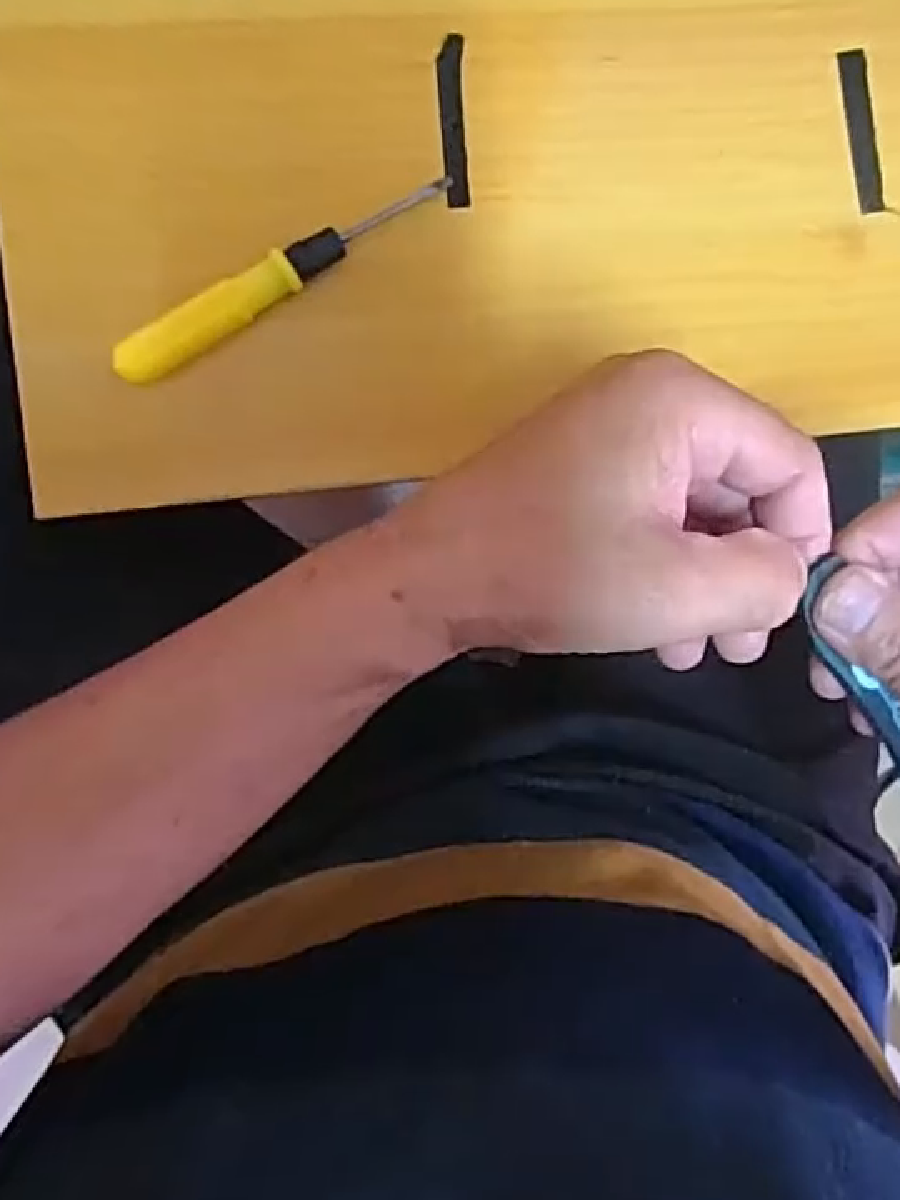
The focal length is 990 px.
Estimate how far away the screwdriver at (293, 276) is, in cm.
33.9
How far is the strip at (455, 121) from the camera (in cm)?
35.7
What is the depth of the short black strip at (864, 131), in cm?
38.1
